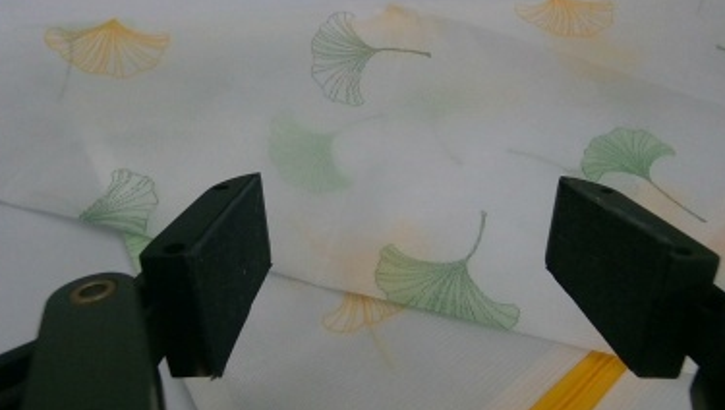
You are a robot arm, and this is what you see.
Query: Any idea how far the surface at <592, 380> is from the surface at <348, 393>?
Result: 8.2 cm.
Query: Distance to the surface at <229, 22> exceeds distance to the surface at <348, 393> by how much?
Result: 14.1 cm.
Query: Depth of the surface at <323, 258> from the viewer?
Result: 16.6 cm.
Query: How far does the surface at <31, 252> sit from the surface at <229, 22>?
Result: 17.9 cm.
